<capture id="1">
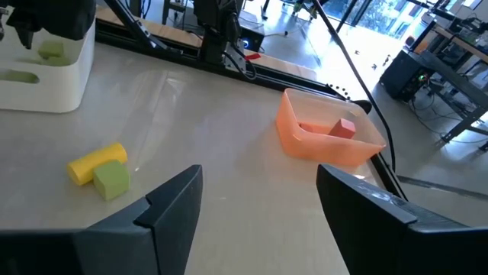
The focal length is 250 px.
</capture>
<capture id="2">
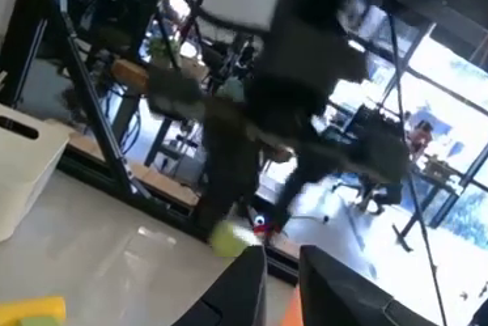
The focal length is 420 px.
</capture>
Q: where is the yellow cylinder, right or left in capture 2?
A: left
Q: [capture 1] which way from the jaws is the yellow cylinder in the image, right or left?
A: left
